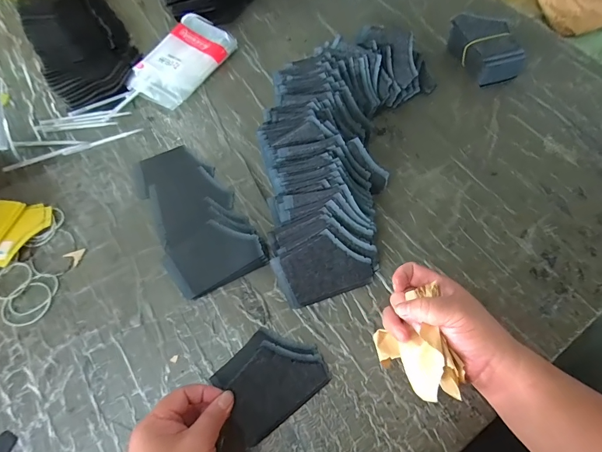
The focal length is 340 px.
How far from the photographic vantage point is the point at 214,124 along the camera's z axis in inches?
20.37

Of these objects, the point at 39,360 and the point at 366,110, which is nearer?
the point at 39,360

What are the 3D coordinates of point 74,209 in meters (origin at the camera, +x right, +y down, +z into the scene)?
(-0.301, -0.022, 0.476)

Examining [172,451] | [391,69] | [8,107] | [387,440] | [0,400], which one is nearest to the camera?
[172,451]

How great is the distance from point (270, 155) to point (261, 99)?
15.2 centimetres

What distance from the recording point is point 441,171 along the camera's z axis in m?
0.442

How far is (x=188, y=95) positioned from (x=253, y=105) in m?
0.103

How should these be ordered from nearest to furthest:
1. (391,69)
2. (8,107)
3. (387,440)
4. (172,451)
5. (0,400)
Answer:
(172,451)
(387,440)
(0,400)
(391,69)
(8,107)

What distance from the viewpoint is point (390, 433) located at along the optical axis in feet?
1.062

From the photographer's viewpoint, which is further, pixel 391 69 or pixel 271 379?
pixel 391 69

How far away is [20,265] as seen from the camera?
17.41 inches

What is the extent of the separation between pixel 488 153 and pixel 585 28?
1.295 feet

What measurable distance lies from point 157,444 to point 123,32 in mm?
635

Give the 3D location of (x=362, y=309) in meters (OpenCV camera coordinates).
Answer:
(0.071, 0.094, 0.380)

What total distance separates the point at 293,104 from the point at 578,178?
0.384 meters

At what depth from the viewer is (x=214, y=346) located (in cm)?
38.1

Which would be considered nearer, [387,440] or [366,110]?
[387,440]

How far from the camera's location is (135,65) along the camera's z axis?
0.553 m

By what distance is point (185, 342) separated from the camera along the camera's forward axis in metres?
0.387

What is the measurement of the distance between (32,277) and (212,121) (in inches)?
11.97

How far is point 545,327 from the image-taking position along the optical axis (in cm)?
34.6

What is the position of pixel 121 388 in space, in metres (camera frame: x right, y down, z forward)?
(-0.189, 0.172, 0.373)

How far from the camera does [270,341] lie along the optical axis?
37.5cm
